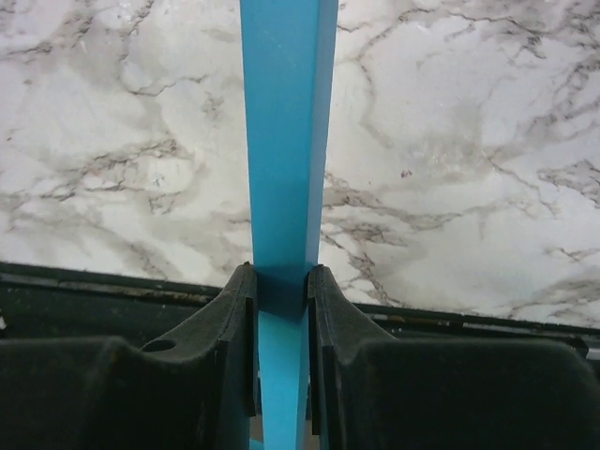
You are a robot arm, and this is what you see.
which one is more distant the point at column 380, row 213 or the point at column 19, row 332
Answer: The point at column 19, row 332.
Let me know the depth of the point at column 65, row 292. In centimeters, please.
Answer: About 32.7 centimetres.
How far away does the point at column 486, row 171 sit from the point where this was shot? In centimeters, please.
Answer: About 22.9 centimetres.
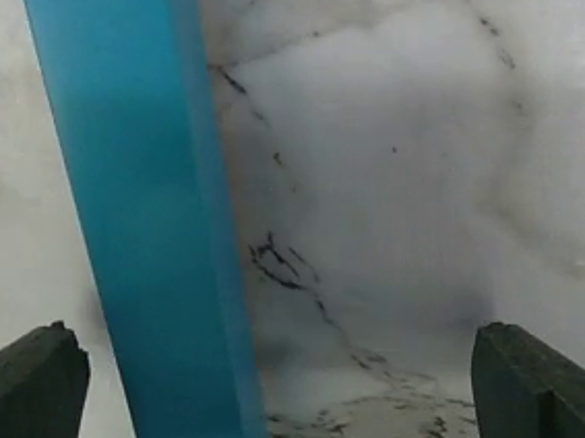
which one is more distant the point at column 418, row 220 or the point at column 542, row 408
Answer: The point at column 418, row 220.
Let me know the depth of the point at column 11, row 310. In centimeters, please.
Answer: About 16.2 centimetres.
How far away does the point at column 379, row 34 sit from the point where this was shot? In centimeters, please.
Answer: About 13.0 centimetres.
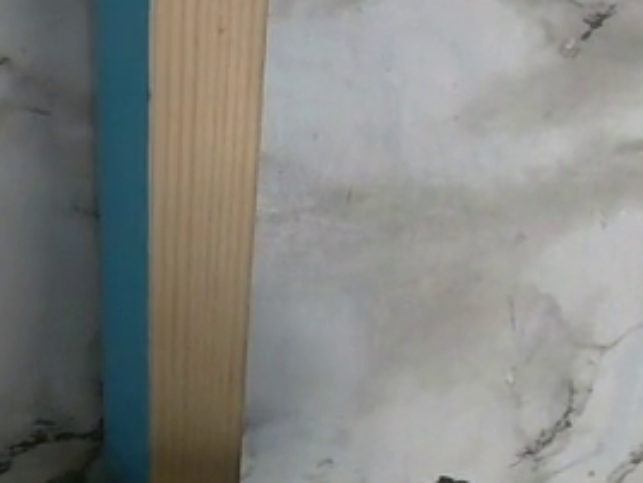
which one is more distant the point at column 164, row 92 or the point at column 298, row 75
Answer: The point at column 298, row 75.
Let me know the depth of the point at column 145, row 431. In centimeters, please.
Answer: About 13.7 centimetres.
How far away does the point at column 197, row 364 sit from the point where this was shot? In centimeters, please.
Answer: About 13.7 centimetres.
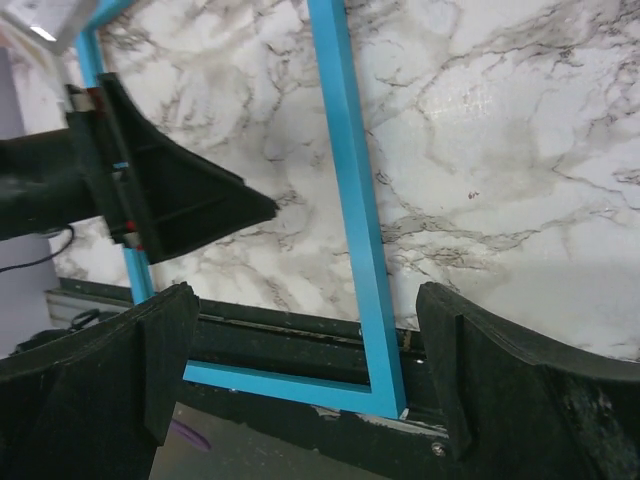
which one is more distant the point at column 575, row 165 or the point at column 273, row 407
Answer: The point at column 273, row 407.
Let me know the depth of the point at column 603, row 60. In centimeters, please.
Answer: About 21.8 centimetres.
How far away does the point at column 554, row 47 sit from the point where this was shot? In centimeters, please.
Answer: About 22.9 centimetres.
